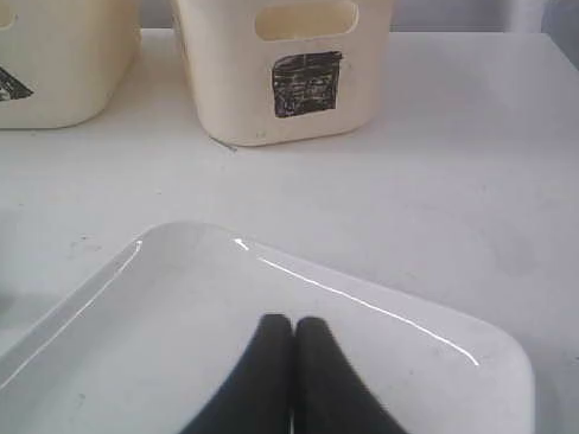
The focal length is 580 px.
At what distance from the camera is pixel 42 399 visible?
1.026ft

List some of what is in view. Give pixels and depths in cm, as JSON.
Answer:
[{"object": "plate", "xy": [152, 342], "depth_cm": 34.1}, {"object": "square bin", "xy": [281, 40], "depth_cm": 43.6}]

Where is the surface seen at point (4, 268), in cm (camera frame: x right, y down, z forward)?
(-19.0, 3.4, 39.4)

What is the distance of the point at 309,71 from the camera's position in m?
0.463

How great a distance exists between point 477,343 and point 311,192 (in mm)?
177

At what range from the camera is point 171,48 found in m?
0.694

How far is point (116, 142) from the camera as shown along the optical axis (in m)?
0.522

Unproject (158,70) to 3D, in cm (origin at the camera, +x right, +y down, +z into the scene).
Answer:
(-14.5, -16.2, 64.4)

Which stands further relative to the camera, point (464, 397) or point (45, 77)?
point (45, 77)

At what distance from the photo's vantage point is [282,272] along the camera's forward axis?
0.382 meters

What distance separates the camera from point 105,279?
0.376 metres

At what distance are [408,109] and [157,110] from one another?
0.243 m

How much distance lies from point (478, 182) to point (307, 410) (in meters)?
0.409

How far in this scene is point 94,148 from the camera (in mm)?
516

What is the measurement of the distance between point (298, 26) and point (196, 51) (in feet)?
0.318

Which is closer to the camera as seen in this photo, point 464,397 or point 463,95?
point 464,397

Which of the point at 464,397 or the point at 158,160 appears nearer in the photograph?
the point at 464,397

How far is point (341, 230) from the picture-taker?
16.38 inches
